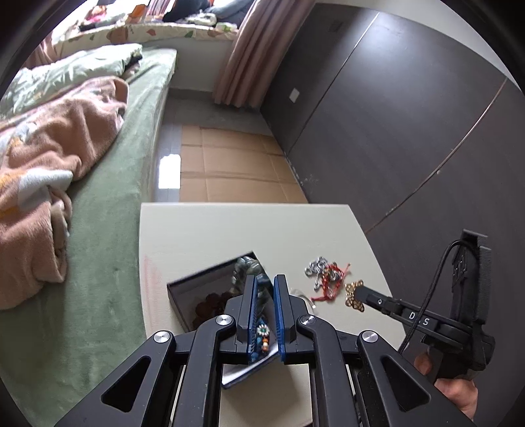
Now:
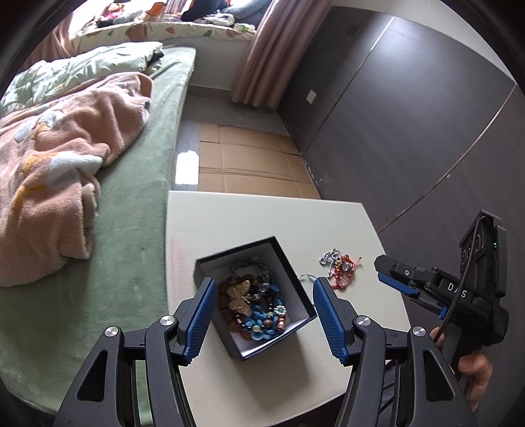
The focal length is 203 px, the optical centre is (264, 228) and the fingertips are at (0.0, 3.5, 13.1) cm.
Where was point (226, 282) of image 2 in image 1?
[204, 302]
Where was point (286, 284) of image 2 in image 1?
[268, 303]
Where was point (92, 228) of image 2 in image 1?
[65, 249]
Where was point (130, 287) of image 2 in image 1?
[106, 311]
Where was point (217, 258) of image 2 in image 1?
[191, 280]
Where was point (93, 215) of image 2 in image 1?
[65, 235]
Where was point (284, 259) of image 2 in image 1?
[264, 274]
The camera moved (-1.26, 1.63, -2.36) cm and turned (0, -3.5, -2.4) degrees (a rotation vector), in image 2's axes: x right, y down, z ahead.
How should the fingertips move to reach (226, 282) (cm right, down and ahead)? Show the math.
In image 1: (204, 302)
Lens distortion: too large to triangulate
Depth: about 23.9 cm
Right of the camera: about -4.6 cm
Down from the camera: about 6.6 cm
From the fingertips = (right, down, depth) - fingertips = (-4.6, 6.6, 23.9) - (0.0, 3.5, 13.1) = (-4.6, 3.1, 10.8) cm
Would the fingertips close on that exact spot? no
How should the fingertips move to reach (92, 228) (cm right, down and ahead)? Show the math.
In image 1: (65, 249)
Lens distortion: too large to triangulate
Depth: about 21.0 cm
Right of the camera: about -24.4 cm
Down from the camera: about 0.0 cm
From the fingertips = (right, down, depth) - fingertips = (-24.4, 0.0, 21.0) - (0.0, 3.5, 13.1) = (-24.4, -3.5, 7.9) cm
Would the fingertips close on that exact spot? no
